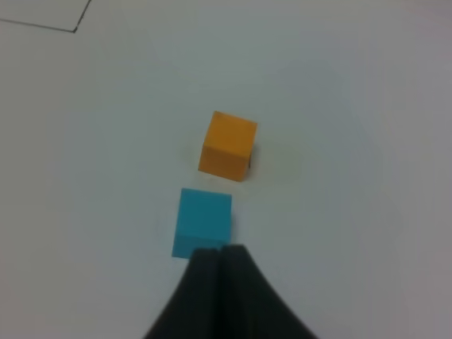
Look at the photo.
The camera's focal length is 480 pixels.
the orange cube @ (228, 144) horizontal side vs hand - Right.
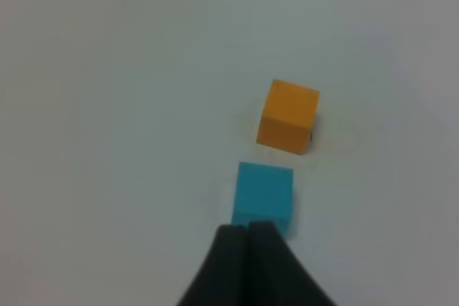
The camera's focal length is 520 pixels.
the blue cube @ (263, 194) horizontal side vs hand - Right.
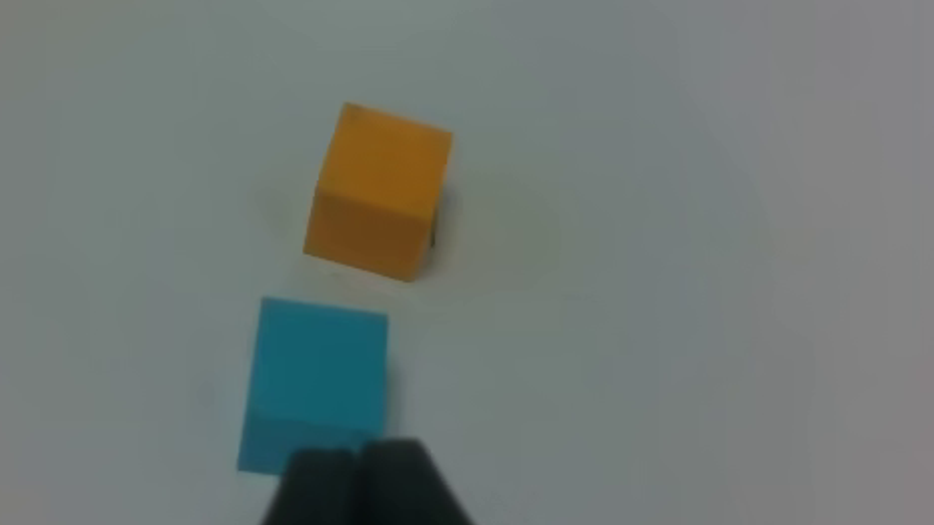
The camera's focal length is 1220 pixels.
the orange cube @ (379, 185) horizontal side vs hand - Right.
